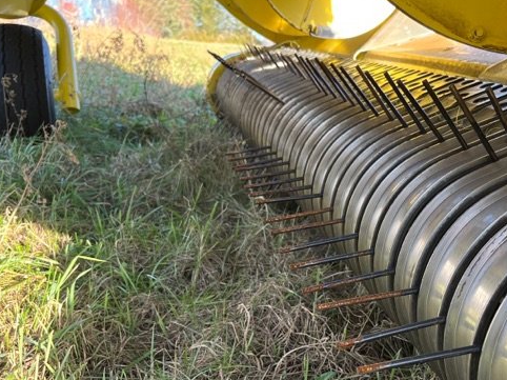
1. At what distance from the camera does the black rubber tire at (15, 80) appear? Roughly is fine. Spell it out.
four hundred ten centimetres
